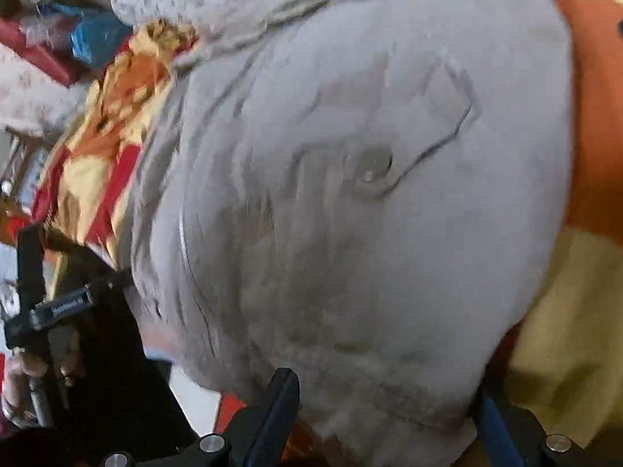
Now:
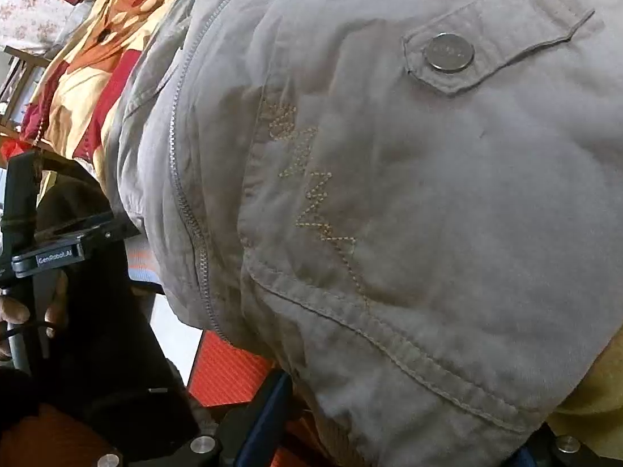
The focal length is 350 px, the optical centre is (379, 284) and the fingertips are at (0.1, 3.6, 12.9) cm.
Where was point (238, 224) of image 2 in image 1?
[241, 306]
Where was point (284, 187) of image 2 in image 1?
[272, 275]
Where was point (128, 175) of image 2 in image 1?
[143, 265]
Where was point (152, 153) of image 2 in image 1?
[165, 251]
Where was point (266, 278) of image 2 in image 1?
[267, 344]
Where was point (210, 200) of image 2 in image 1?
[218, 289]
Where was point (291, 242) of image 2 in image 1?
[282, 316]
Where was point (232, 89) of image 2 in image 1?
[225, 205]
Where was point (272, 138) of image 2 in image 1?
[259, 239]
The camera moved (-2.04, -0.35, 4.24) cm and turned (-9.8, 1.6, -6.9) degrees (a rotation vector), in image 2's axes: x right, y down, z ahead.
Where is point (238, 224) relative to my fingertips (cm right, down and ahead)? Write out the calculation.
Match in image 1: (241, 306)
Lens distortion: small
Corrected for the turn = (241, 306) rotated by (9.8, -1.6, 6.9) degrees = (230, 228)
Parallax in x = 230 - 238 = -8 px, too small to triangulate
Depth ~ 12.7 cm
Right of the camera ~ -5.5 cm
Down from the camera ~ -2.3 cm
Offset = (right, down, depth) - fingertips = (-5.5, -2.3, 12.7) - (0.1, 3.6, 12.9) = (-5.6, -5.9, -0.2) cm
Would the fingertips close on that exact spot? no
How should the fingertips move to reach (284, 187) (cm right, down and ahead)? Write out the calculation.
Match in image 1: (272, 275)
Lens distortion: small
Corrected for the turn = (272, 275) rotated by (9.8, -1.6, 6.9) degrees = (264, 200)
Parallax in x = 264 - 284 = -20 px
Pixels from centre = 264 - 379 = -115 px
Depth = (focal length * move right - pixels from centre * move ahead) / parallax = (350 * (-2.04) - (-115) * 4.24) / (-20) = (-714 - (-487.6)) / (-20) = -226.4 / (-20) = 11.3 cm
Right of the camera ~ -3.2 cm
Down from the camera ~ -3.3 cm
Offset = (right, down, depth) - fingertips = (-3.2, -3.3, 11.3) - (0.1, 3.6, 12.9) = (-3.3, -6.9, -1.6) cm
Would the fingertips close on that exact spot? no
